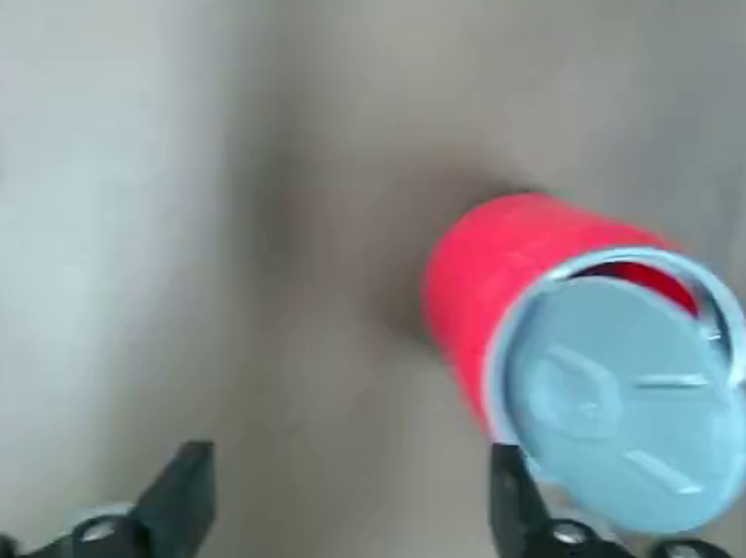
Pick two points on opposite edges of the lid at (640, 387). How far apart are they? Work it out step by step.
True size ≈ 12.9 cm
Edges: (568, 490), (691, 317)
Apparent size = sqrt((691 - 568)^2 + (490 - 317)^2) = 212 px
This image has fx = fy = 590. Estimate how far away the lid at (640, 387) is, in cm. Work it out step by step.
Depth = focal length * true size / apparent size = 590 * 12.9 / 212 = 35.9 cm
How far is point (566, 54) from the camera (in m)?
0.529
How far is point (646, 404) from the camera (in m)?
0.355
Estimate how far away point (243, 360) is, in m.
0.564
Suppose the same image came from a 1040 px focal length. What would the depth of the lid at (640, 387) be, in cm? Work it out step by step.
Depth = focal length * true size / apparent size = 1040 * 12.9 / 212 = 63.3 cm
